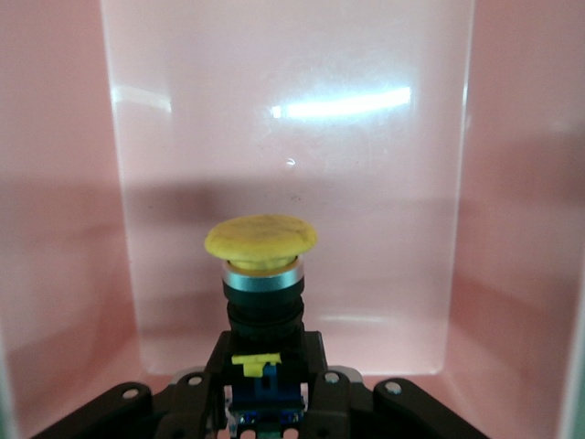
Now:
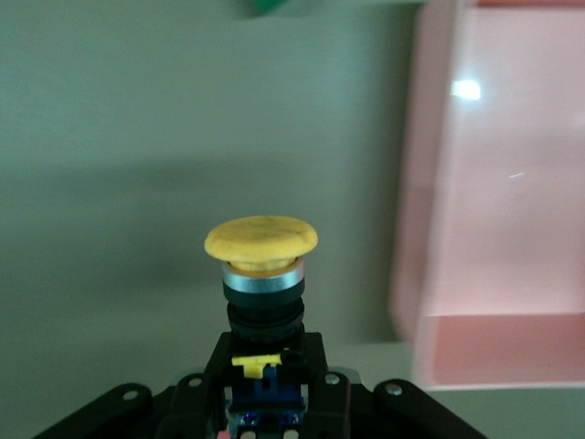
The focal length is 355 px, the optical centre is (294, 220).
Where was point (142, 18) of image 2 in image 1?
out of view
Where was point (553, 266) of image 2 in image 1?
[379, 304]
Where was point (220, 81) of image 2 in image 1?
out of view
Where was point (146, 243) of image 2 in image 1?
out of view
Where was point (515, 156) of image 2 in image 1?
[283, 134]
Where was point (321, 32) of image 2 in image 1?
out of view
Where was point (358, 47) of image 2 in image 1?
out of view
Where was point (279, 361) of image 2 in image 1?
moved
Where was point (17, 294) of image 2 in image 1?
out of view
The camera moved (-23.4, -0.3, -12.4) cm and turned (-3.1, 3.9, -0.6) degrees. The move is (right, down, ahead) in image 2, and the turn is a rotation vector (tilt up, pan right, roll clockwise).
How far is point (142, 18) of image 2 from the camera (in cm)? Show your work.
In image 1: out of view, so can't triangulate
Depth by eye: about 28.9 cm
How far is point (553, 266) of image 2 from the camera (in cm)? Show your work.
In image 1: (379, 304)
Lens distortion: small
With the camera's turn undone = (379, 304) rotated by (3.1, -3.9, 0.6) degrees = (352, 284)
Parallax in x = 352 - 553 = -201 px
Pixels from centre = 352 - 294 = 58 px
Depth = (focal length * move right - pixels from centre * move ahead) / parallax = (355 * (-23.4) - 58 * (-12.4)) / (-201) = (-8307 - (-719.2)) / (-201) = -7587.8 / (-201) = 37.8 cm
